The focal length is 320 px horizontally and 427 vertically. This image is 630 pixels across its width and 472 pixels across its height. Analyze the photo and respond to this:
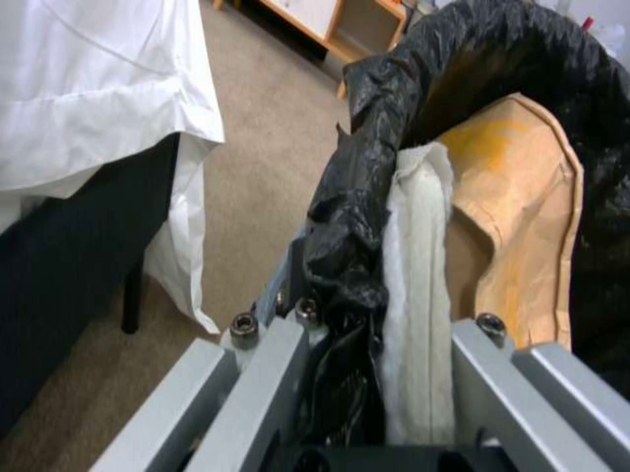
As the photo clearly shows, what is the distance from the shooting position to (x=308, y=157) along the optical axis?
3.772ft

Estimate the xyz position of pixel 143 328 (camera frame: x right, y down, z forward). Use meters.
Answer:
(-0.303, 0.122, 0.567)

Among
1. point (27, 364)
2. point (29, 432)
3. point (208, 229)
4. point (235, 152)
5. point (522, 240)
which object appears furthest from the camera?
point (235, 152)

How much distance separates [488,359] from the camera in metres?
0.077

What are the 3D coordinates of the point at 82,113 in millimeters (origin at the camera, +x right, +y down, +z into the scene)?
(-147, -59, 202)

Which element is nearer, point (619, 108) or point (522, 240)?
point (522, 240)

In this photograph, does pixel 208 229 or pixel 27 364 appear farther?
pixel 208 229

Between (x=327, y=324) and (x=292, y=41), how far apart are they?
6.173 ft

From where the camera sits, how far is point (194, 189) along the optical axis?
500 millimetres

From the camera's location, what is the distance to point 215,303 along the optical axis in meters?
0.656

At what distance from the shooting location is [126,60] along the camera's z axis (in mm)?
225

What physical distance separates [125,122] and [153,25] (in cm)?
5.9

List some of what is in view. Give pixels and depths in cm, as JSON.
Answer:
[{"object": "trash bin", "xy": [354, 223], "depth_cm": 9.7}, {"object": "brown paper bag", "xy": [518, 216], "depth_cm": 11.9}]

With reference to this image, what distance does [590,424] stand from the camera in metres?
0.066

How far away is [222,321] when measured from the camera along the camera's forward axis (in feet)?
2.099

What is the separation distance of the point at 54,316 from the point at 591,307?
410 millimetres

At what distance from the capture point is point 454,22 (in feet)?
0.393

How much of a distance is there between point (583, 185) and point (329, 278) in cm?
16.5
